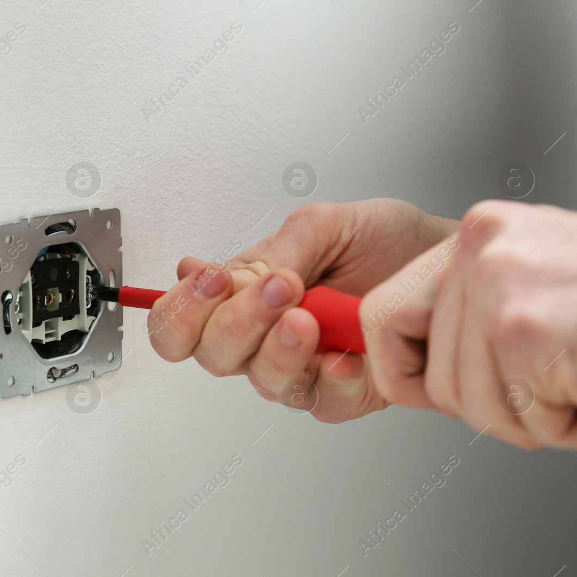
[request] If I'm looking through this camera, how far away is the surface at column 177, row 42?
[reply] Approximately 45.0 cm.
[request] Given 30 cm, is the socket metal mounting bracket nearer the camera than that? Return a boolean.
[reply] False
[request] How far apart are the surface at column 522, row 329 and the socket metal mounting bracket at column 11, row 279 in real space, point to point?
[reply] Approximately 21.4 cm.
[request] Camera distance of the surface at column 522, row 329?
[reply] Approximately 26.8 cm.
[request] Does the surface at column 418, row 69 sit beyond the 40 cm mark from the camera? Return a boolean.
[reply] True
